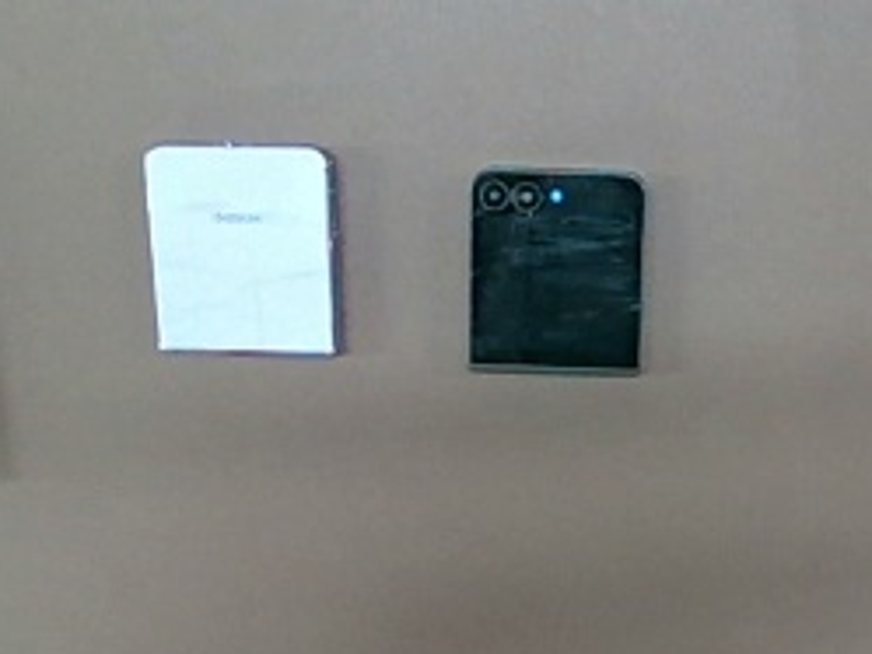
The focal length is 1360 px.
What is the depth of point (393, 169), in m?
0.558
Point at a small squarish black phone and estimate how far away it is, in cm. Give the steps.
Pixel: (555, 236)
Endpoints: (555, 372), (560, 173)
Apparent size = √((560 - 555)² + (372 - 173)²) = 199 px
Actual size ≈ 8.3 cm
Depth = focal length × actual size / apparent size = 1360 × 8.3 / 199 = 56.7 cm
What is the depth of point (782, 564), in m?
0.604
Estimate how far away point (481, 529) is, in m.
0.599
